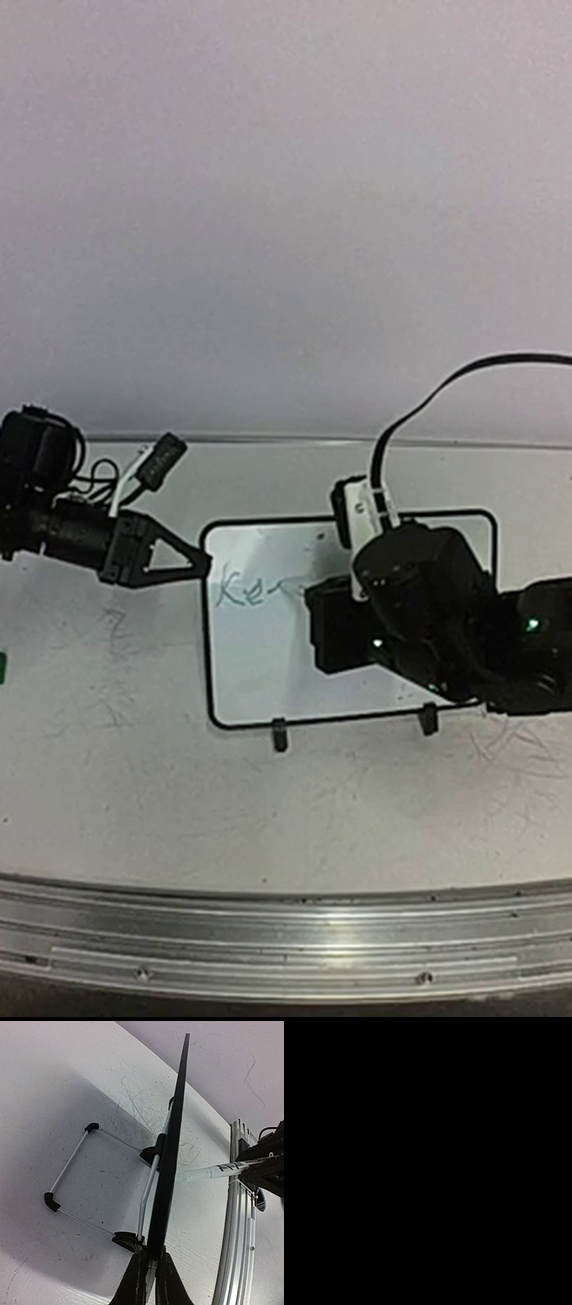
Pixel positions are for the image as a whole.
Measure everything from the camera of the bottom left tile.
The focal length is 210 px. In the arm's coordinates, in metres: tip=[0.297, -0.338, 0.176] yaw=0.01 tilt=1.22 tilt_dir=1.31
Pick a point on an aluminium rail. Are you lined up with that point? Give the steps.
Aluminium rail: at (238, 1225)
Where the gripper would land if it went straight down: (66, 1274)
Gap right in the image ~ 0.346 m
Gap up in the image ~ 0.128 m
Image right, in the arm's axes = (cos(yaw), sin(yaw)) = (cos(0.01), sin(0.01)) = (1.000, 0.010)
Image up, in the arm's axes = (-sin(yaw), cos(yaw)) = (-0.010, 1.000)
Move = gap right * image right + gap up * image up = 0.346 * (1.000, 0.010) + 0.128 * (-0.010, 1.000) = (0.345, 0.131) m
Target = tip + move = (0.297, -0.338) + (0.345, 0.131) = (0.642, -0.207) m
Distance to move = sqrt(0.345**2 + 0.131**2) = 0.369 m
Lined up (within 0.02 m)? 0.369 >= 0.02, so no
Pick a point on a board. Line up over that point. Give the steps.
Board: at (173, 1132)
Where the gripper would land if it went straight down: (66, 1274)
Gap right in the image ~ -0.013 m, ignoring height (the point only appears right of the landing spot because of the viewpoint)
Gap up in the image ~ 0.050 m
Image right, in the arm's axes = (cos(yaw), sin(yaw)) = (cos(0.01), sin(0.01)) = (1.000, 0.010)
Image up, in the arm's axes = (-sin(yaw), cos(yaw)) = (-0.010, 1.000)
Move = gap right * image right + gap up * image up = -0.013 * (1.000, 0.010) + 0.050 * (-0.010, 1.000) = (-0.013, 0.050) m
Target = tip + move = (0.297, -0.338) + (-0.013, 0.050) = (0.284, -0.288) m
Distance to move = sqrt((-0.013)**2 + 0.050**2) = 0.052 m
Lined up to begin with (within 0.02 m)? 0.052 >= 0.02, so no
